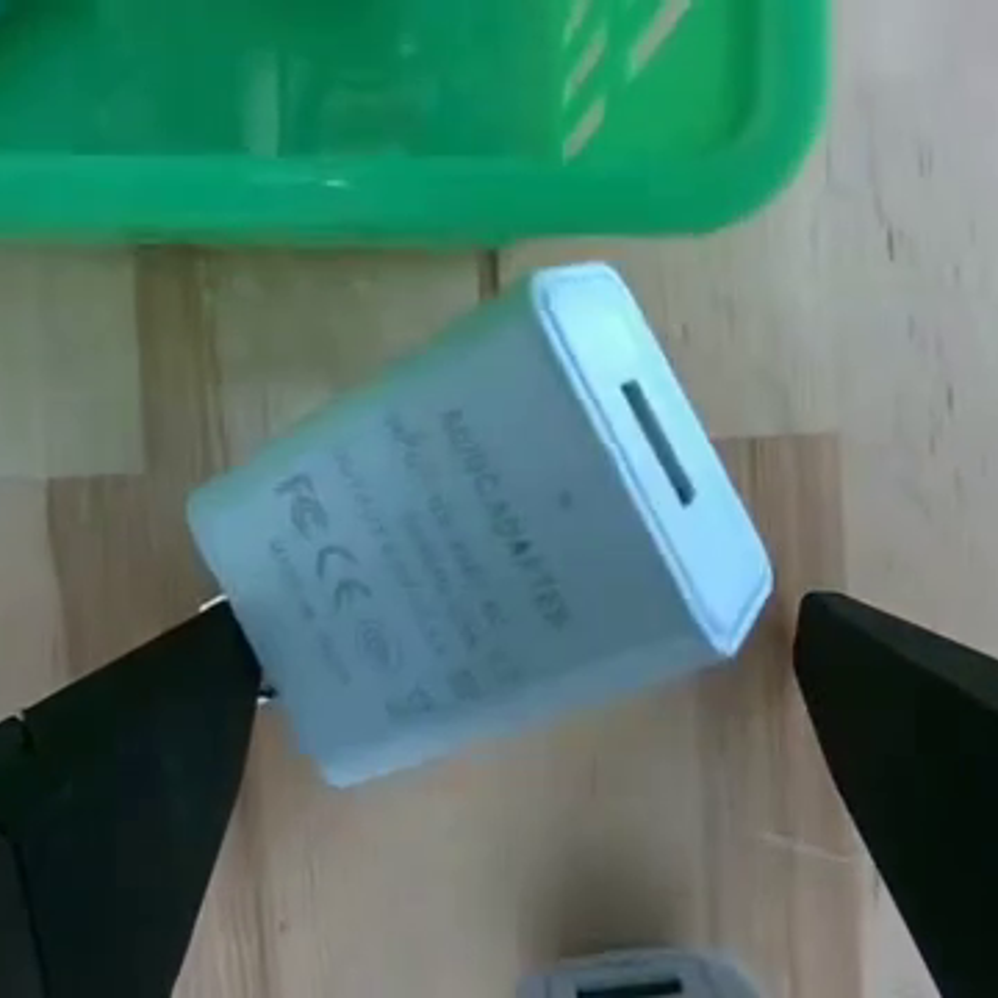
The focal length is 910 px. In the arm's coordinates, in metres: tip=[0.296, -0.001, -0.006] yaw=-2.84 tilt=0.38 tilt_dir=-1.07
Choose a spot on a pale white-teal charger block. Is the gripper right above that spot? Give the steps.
Pale white-teal charger block: pixel (475, 530)
Spot straight below the gripper: (552, 648)
Error right in the image ≈ -0.008 m
Error up in the image ≈ 0.016 m
Image right, in the arm's axes = (cos(yaw), sin(yaw)) = (cos(-2.84), sin(-2.84)) = (-0.955, -0.297)
Image up, in the arm's axes = (-sin(yaw), cos(yaw)) = (0.297, -0.955)
Move = error right × image right + error up × image up = -0.008 × (-0.955, -0.297) + 0.016 × (0.297, -0.955) = (0.012, -0.013) m
Goal = tip + move = (0.296, -0.001) + (0.012, -0.013) = (0.308, -0.014) m
Length of the move = √(0.012² + (-0.013)²) = 0.018 m
Lined up (within 0.02 m)? 0.018 < 0.02, so yes
